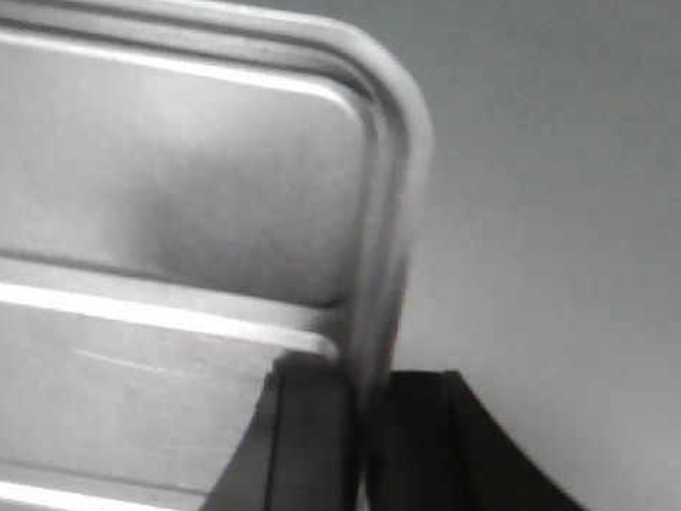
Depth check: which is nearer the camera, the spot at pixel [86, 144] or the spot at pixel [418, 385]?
the spot at pixel [418, 385]
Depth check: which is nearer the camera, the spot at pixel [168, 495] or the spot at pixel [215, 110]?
the spot at pixel [215, 110]
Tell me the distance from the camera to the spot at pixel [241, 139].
126 millimeters
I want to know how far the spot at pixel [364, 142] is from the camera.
122 millimeters
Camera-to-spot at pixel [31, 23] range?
121 millimeters
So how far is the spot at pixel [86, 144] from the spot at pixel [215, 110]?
25 millimeters
